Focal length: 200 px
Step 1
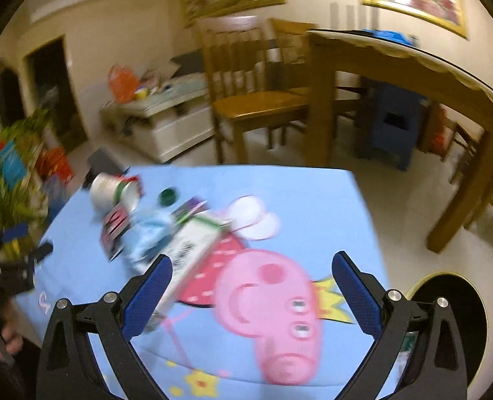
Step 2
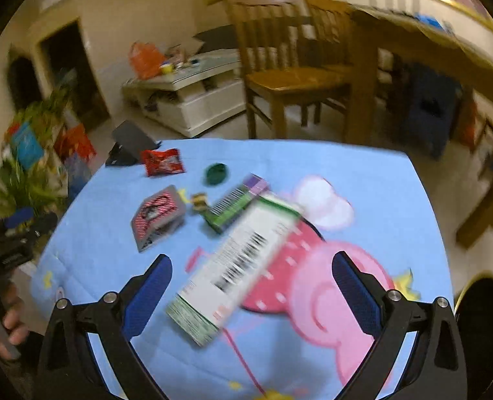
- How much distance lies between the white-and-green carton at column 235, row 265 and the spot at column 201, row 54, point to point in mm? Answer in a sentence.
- It comes to 3197 mm.
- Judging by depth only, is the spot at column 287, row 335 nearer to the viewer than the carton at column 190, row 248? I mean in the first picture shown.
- Yep.
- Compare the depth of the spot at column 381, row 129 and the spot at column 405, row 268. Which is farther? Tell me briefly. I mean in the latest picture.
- the spot at column 381, row 129
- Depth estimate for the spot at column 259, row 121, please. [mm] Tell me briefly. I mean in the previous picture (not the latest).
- Looks like 714 mm.
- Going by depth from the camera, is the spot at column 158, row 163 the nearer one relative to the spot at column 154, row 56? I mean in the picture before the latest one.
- Yep.
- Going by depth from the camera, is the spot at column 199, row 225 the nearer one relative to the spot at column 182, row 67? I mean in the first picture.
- Yep.
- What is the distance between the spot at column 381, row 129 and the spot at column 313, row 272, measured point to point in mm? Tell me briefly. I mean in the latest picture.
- Estimated: 1458 mm.
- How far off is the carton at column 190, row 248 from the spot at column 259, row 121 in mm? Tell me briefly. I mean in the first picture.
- Straight line: 629 mm.
